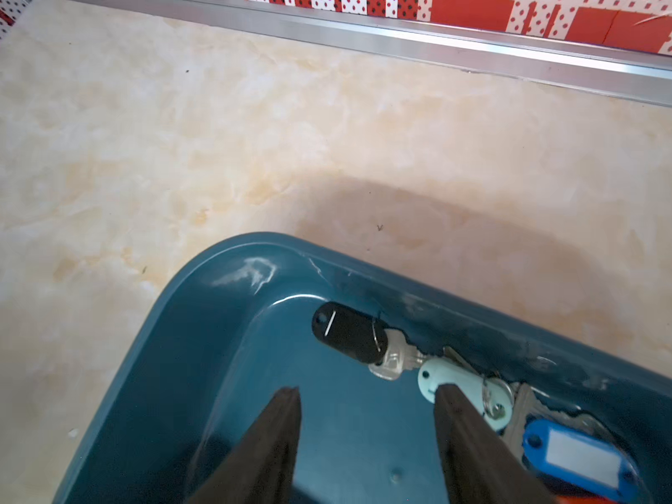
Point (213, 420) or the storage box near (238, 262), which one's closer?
the storage box near (238, 262)
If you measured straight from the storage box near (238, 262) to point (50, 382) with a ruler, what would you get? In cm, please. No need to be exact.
18cm
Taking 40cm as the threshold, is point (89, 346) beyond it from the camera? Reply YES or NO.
NO
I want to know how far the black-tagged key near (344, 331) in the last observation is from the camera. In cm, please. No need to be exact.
17cm
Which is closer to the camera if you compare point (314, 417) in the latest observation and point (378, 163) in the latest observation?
point (314, 417) in the latest observation
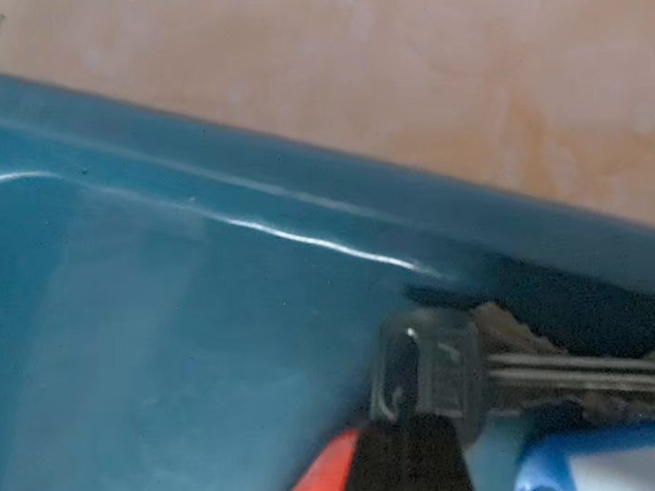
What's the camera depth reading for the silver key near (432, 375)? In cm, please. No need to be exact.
11cm
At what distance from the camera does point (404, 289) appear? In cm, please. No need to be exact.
13cm
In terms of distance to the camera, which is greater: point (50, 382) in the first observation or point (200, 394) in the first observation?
point (50, 382) in the first observation
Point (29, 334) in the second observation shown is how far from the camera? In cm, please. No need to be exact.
15cm
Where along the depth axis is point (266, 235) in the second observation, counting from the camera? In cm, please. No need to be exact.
14cm
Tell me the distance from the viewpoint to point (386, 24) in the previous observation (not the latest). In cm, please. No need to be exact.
26cm
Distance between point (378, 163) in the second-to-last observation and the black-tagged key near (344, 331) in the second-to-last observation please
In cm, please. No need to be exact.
11cm
